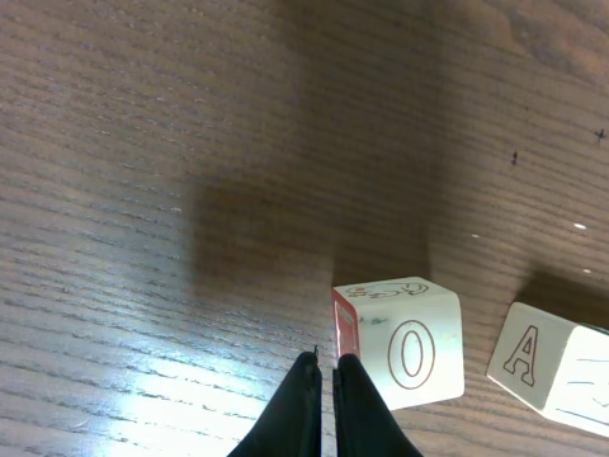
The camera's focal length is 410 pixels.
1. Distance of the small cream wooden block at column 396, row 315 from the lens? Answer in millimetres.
109 mm.
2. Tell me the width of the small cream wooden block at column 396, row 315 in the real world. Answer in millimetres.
Probably around 37 mm.
